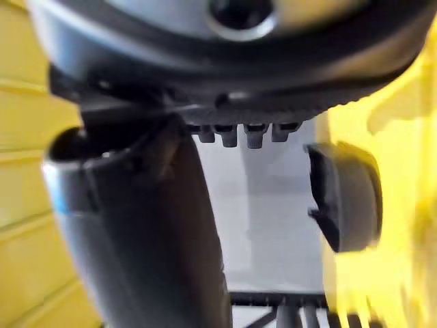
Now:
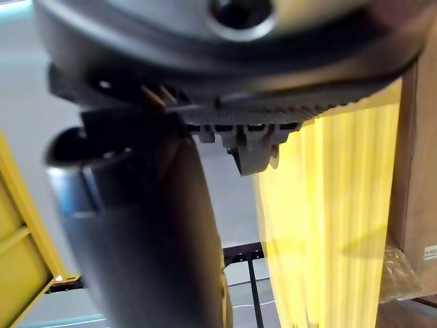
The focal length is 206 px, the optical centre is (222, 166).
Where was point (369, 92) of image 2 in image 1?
on the gripper
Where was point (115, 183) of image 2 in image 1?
on the gripper
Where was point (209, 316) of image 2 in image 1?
on the gripper
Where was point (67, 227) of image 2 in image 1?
on the gripper
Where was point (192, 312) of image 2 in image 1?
on the gripper
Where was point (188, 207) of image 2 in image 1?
on the gripper
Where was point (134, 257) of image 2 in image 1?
on the gripper
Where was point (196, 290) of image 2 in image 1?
on the gripper
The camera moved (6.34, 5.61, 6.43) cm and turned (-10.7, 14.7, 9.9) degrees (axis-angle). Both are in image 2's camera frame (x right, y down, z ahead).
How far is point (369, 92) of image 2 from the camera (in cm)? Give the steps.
Match in image 1: it moves with the camera, so can't triangulate
Depth by eye ≈ 6.0 cm
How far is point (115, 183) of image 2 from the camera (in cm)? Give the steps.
Match in image 1: it moves with the camera, so can't triangulate
Depth by eye ≈ 4.4 cm
